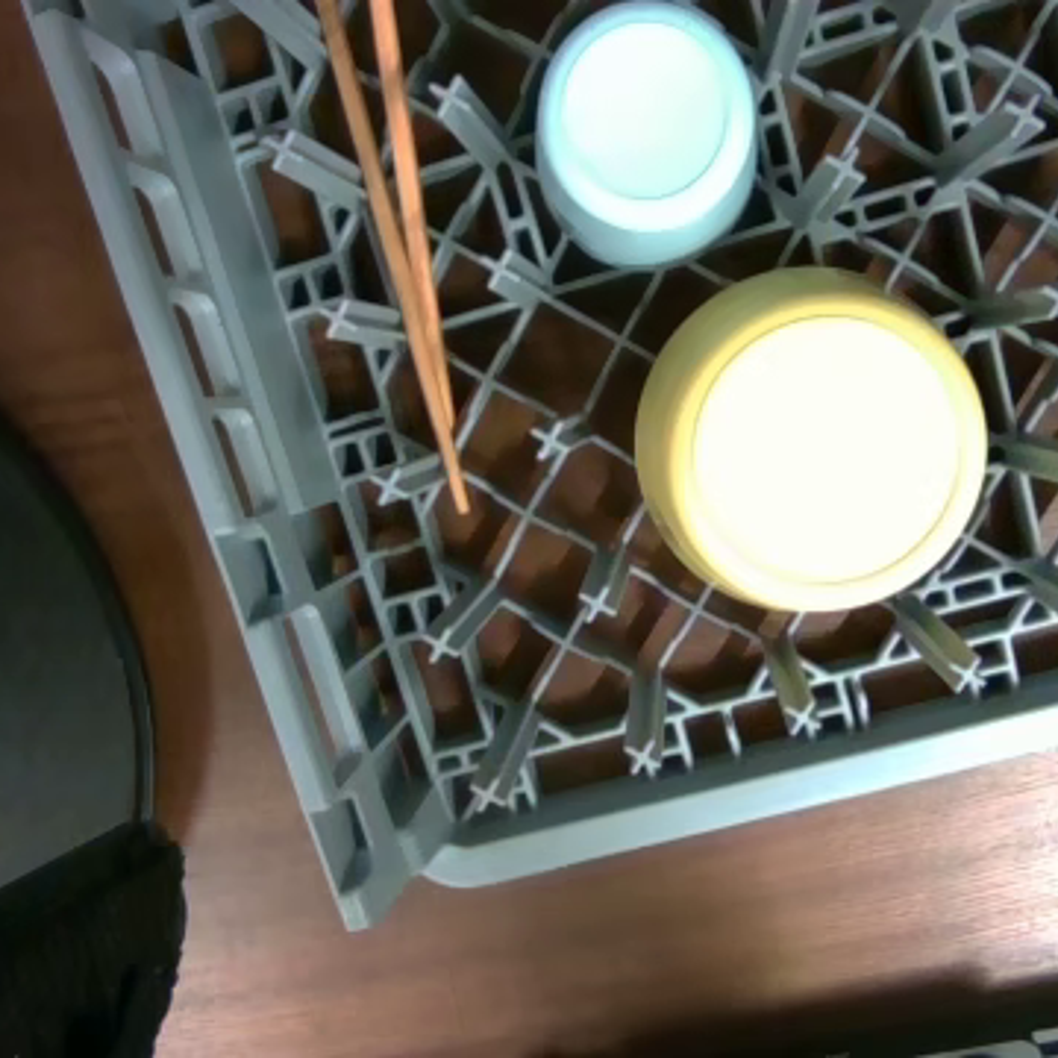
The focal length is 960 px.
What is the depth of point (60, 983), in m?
0.08
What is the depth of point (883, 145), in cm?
35.2
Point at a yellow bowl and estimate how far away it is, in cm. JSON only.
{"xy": [809, 409], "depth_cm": 28.3}
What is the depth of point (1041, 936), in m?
0.41
